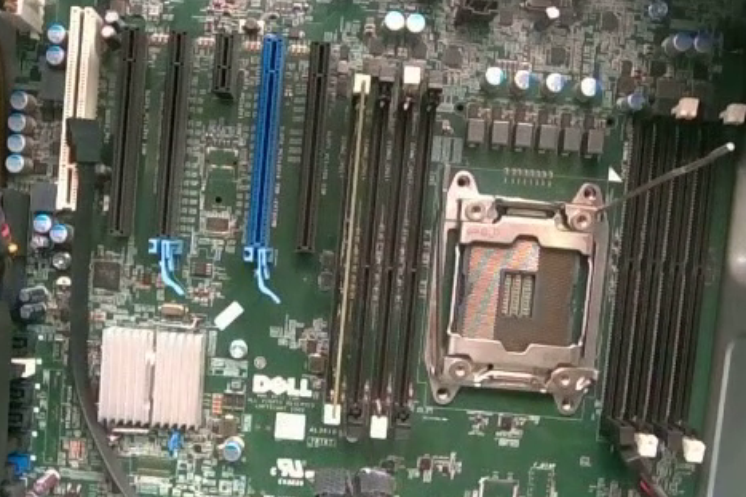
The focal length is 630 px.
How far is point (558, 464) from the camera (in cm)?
28.3
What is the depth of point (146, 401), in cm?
27.5
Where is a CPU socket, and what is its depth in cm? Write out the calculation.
Location: (518, 266)
Edges: (508, 388), (525, 199)
Size in pixels = sqrt((525 - 508)^2 + (388 - 199)^2) = 190 px
Actual size ≈ 8.3 cm
Depth = focal length * actual size / size in pixels = 630 * 8.3 / 190 = 27.5 cm
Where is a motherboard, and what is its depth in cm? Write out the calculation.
Location: (373, 258)
Edges: (35, 235), (720, 253)
Size in pixels = sqrt((720 - 35)^2 + (253 - 235)^2) = 685 px
Actual size ≈ 30.5 cm
Depth = focal length * actual size / size in pixels = 630 * 30.5 / 685 = 28.1 cm
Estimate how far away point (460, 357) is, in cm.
27.7
